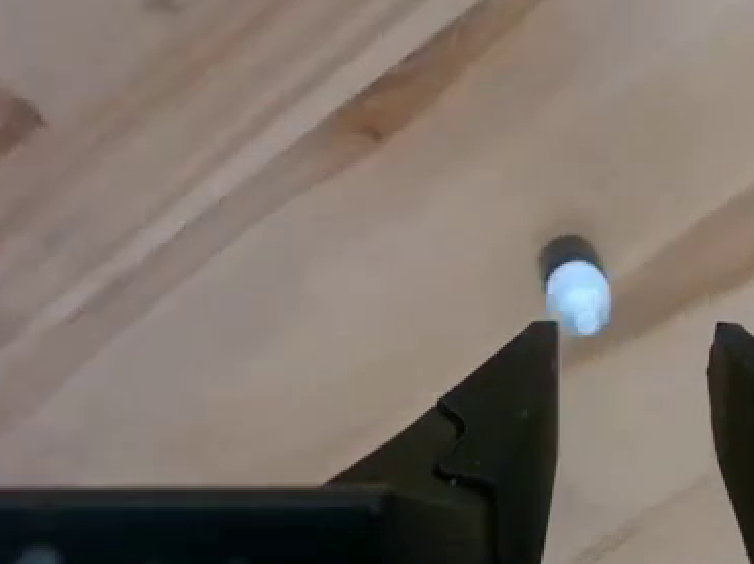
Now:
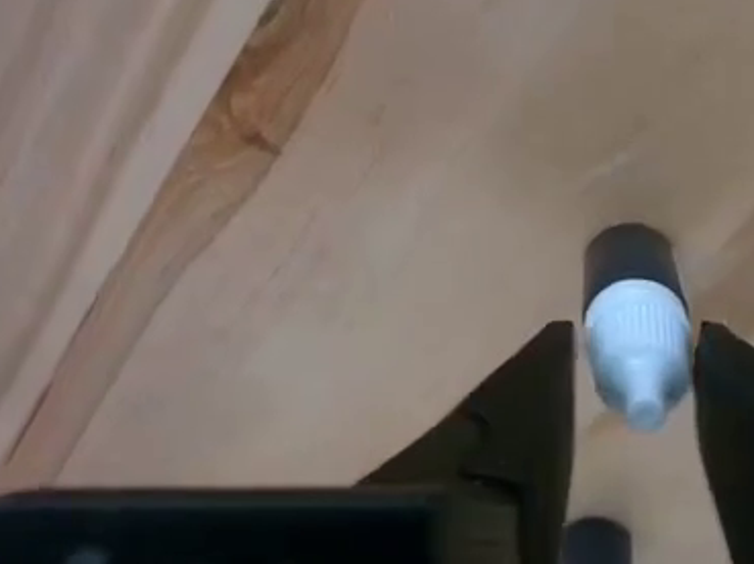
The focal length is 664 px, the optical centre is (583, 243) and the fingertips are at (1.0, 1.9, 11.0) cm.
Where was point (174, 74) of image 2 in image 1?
[334, 74]
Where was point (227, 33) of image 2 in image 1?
[382, 58]
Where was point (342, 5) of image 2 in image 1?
[456, 66]
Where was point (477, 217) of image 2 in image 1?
[487, 213]
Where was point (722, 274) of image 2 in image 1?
[632, 286]
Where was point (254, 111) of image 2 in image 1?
[377, 112]
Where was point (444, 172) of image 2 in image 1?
[472, 181]
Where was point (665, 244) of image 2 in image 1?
[602, 255]
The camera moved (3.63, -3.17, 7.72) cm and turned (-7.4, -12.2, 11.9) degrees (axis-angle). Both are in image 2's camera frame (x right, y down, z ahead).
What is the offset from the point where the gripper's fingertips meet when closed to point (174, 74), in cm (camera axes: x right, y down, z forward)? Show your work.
In image 1: (334, 74)
Lens distortion: small
With the camera's turn undone = (334, 74) rotated by (7.4, 12.2, -11.9) degrees = (442, 33)
Shift in x = 442 - 174 = 268 px
Pixels from centre = 442 - 583 = -141 px
Depth = (focal length * move right - pixels from centre * move ahead) / shift = (664 * 3.63 - (-141) * 7.72) / 268 = (2410.32 - (-1088.52)) / 268 = 3498.84 / 268 = 13.1 cm
Right of the camera = (x - centre x) * depth / focal length = (174 - 583) * 13.1 / 664 = -8.1 cm
Down from the camera = (y - centre y) * depth / focal length = (74 - 243) * 13.1 / 664 = -3.3 cm
From the fingertips = (right, down, depth) - fingertips = (-8.1, -3.3, 13.1) - (1.0, 1.9, 11.0) = (-9.1, -5.2, 2.1) cm
Between the fingers? no
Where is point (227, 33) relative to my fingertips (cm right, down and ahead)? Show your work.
In image 1: (382, 58)
Lens distortion: small
With the camera's turn undone = (382, 58) rotated by (7.4, 12.2, -11.9) degrees = (481, 5)
Shift in x = 481 - 227 = 254 px
Pixels from centre = 481 - 583 = -102 px
Depth = (focal length * move right - pixels from centre * move ahead) / shift = (664 * 3.63 - (-102) * 7.72) / 254 = (2410.32 - (-787.44)) / 254 = 3197.76 / 254 = 12.6 cm
Right of the camera = (x - centre x) * depth / focal length = (227 - 583) * 12.6 / 664 = -6.8 cm
Down from the camera = (y - centre y) * depth / focal length = (33 - 243) * 12.6 / 664 = -4.0 cm
From the fingertips = (right, down, depth) - fingertips = (-6.8, -4.0, 12.6) - (1.0, 1.9, 11.0) = (-7.8, -5.9, 1.6) cm
Between the fingers? no
